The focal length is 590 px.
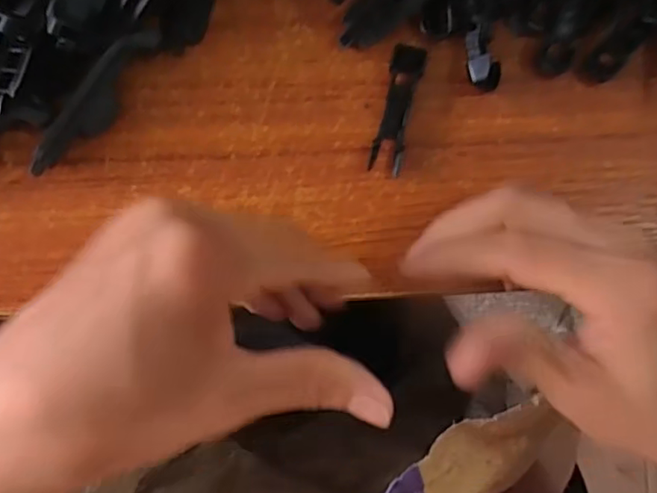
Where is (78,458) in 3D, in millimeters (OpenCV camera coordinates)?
(-63, 54, 152)

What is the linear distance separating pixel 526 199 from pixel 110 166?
17.2 centimetres

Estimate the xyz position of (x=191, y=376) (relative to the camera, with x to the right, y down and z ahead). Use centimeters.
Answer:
(-3.6, 3.4, 15.8)

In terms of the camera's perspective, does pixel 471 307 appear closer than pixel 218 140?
No

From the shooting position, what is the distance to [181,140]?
0.258 metres

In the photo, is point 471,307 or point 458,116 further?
point 471,307

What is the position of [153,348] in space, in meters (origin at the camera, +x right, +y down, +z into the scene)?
(-0.044, 0.026, 0.152)

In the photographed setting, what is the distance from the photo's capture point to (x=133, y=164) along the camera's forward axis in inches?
10.12

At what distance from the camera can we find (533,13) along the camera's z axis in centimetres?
25.7

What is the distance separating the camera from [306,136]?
25.8cm

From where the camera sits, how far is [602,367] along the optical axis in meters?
0.190

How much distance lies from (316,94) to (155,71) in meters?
0.070

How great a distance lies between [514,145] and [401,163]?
51 millimetres

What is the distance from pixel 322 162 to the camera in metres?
0.258

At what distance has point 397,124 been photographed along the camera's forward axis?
0.833 feet

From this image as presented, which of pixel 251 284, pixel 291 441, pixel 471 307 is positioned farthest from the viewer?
pixel 291 441

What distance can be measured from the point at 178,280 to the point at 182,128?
124mm

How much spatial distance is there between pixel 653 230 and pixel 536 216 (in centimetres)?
9.7

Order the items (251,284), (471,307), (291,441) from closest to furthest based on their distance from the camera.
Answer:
(251,284) < (471,307) < (291,441)

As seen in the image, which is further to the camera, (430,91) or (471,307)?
(471,307)

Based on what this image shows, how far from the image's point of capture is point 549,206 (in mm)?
202

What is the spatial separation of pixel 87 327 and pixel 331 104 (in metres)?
0.150

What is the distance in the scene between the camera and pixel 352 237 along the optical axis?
25.5 centimetres
